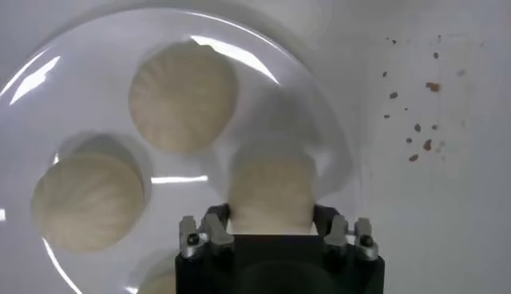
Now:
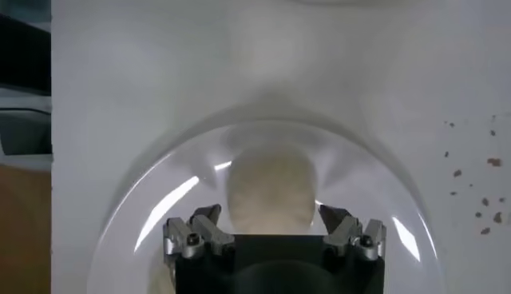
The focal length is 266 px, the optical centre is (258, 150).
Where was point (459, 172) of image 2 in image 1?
[395, 94]
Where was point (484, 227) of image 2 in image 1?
[413, 153]
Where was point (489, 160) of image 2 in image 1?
[427, 85]
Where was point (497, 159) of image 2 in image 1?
[437, 83]
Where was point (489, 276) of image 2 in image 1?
[410, 203]
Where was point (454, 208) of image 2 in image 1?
[386, 133]
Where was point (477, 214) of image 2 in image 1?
[408, 140]
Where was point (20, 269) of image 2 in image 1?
out of view
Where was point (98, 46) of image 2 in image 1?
out of view
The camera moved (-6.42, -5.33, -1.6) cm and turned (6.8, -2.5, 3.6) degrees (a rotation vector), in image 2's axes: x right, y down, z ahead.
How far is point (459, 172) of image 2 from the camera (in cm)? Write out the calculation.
Match in image 1: (395, 94)
Lens distortion: small
Corrected for the turn = (395, 94) rotated by (-6.8, 2.5, -3.6) degrees = (404, 117)
Parallax in x = 404 - 459 = -55 px
Pixels from centre = 404 - 258 = 146 px
Depth = (focal length × move right - pixels from centre × move ahead) / parallax = (266 × (-6.42) - 146 × (-1.6)) / (-55) = (-1707.72 - (-233.6)) / (-55) = -1474.12 / (-55) = 26.8 cm
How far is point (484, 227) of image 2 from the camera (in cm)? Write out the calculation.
Match in image 1: (413, 153)
Lens distortion: small
Corrected for the turn = (413, 153) rotated by (-6.8, 2.5, -3.6) degrees = (431, 175)
Parallax in x = 431 - 484 = -53 px
Pixels from centre = 431 - 258 = 173 px
Depth = (focal length × move right - pixels from centre × move ahead) / parallax = (266 × (-6.42) - 173 × (-1.6)) / (-53) = (-1707.72 - (-276.8)) / (-53) = -1430.92 / (-53) = 27.0 cm
